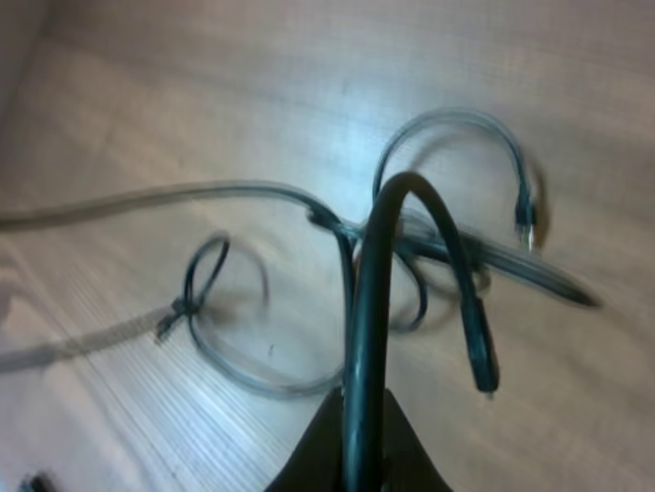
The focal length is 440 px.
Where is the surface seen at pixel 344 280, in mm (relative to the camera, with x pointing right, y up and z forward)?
(15, -29, 369)

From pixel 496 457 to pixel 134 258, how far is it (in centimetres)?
41.1

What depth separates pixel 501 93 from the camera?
326 millimetres

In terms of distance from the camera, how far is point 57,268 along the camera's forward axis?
57.5 cm

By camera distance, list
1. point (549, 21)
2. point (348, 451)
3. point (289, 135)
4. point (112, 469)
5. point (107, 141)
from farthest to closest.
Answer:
point (107, 141) > point (112, 469) > point (289, 135) > point (549, 21) > point (348, 451)

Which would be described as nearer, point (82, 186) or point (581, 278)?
point (581, 278)

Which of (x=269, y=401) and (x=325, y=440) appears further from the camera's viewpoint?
(x=269, y=401)

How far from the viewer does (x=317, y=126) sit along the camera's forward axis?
0.41 metres

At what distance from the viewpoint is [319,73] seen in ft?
1.36

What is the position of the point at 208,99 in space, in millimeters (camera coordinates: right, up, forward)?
(-127, 158, 486)

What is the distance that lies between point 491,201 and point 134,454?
423 millimetres

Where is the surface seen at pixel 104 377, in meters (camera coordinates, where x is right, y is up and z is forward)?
(-0.242, -0.144, 0.501)

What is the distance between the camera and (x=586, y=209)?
0.28 meters

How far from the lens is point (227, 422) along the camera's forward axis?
408 millimetres

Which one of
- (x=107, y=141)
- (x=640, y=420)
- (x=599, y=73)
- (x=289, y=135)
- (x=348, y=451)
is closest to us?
(x=348, y=451)

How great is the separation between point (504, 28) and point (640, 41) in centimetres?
9.6

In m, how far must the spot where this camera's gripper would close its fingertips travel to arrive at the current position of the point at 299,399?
0.30

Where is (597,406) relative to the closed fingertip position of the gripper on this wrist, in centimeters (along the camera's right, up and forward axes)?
(16.3, -6.7, 17.1)

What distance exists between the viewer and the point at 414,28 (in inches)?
14.67

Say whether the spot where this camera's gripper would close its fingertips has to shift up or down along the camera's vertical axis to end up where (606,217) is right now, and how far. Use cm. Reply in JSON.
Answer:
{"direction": "up", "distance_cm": 5.3}

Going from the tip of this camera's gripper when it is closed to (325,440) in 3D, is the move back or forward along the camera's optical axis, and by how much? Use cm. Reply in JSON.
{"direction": "back", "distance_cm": 2.7}

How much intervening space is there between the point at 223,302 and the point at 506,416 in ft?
0.88

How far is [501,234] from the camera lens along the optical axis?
0.31 metres

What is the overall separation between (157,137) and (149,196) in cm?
6.9

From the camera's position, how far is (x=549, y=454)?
10.84 inches

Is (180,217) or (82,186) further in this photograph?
(82,186)

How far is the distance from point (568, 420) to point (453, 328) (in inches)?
3.68
